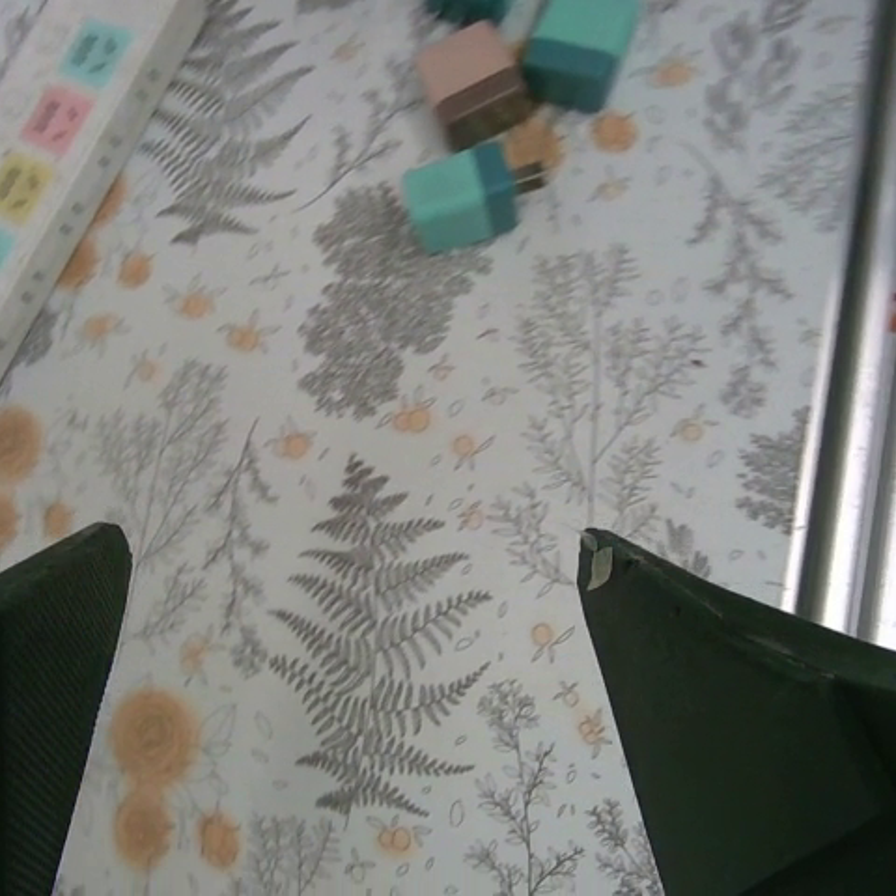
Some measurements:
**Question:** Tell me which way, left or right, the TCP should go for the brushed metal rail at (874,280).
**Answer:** Pretty sure it's right.

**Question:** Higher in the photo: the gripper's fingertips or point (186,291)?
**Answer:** Point (186,291) is higher in the photo.

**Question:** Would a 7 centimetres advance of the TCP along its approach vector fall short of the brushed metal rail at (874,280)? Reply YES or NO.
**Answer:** YES

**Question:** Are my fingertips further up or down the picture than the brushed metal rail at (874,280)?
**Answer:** The fingertips are further down in the picture.

